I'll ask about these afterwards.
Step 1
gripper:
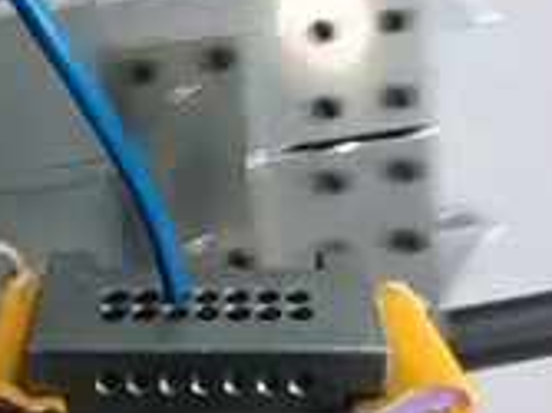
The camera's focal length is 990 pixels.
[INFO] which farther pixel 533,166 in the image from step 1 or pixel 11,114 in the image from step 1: pixel 533,166 in the image from step 1
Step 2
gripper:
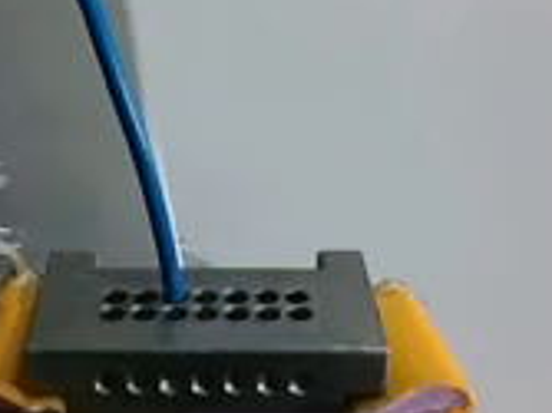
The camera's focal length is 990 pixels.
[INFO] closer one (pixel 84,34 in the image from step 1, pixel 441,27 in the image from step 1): pixel 84,34 in the image from step 1
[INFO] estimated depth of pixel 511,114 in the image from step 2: 37 cm
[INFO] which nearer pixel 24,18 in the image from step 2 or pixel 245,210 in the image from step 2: pixel 24,18 in the image from step 2
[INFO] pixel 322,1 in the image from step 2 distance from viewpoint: 34 cm
